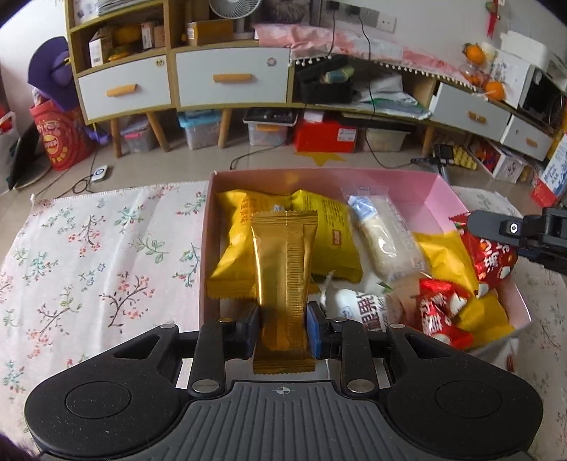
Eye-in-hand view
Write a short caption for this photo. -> Gripper holding a gold bar by a snack box
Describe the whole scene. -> A black gripper holds a gold wrapped bar in front of an open pink box filled with yellow, white and red packets. The box sits on a white tablecloth with a floral print. Behind it are a white and wood desk with drawers, plastic containers, cables and assorted clutter.
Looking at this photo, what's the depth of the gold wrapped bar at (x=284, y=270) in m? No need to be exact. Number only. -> 0.13
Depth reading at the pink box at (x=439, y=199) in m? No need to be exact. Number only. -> 0.26
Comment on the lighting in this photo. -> The scene is evenly and brightly lit, with the tabletop clearly visible.
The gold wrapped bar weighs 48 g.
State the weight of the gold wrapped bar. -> 48 g
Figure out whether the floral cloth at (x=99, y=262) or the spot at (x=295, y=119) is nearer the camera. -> floral cloth at (x=99, y=262)
